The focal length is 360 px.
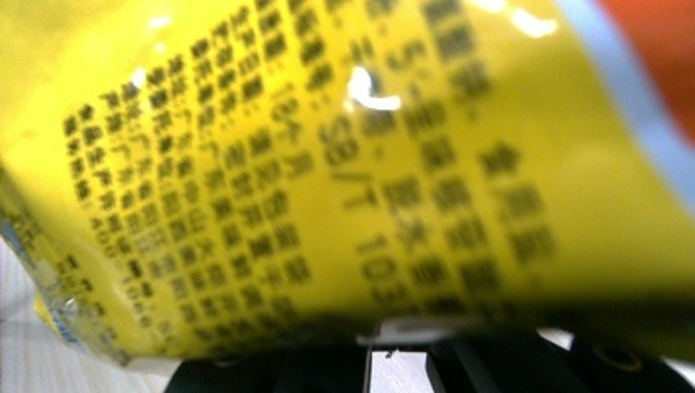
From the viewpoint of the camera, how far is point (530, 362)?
0.193 ft

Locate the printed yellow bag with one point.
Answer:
(328, 164)

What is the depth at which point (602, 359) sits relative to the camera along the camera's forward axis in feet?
0.199

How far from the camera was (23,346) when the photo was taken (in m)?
0.198

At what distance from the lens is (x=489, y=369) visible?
0.059 meters

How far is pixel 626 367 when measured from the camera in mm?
59
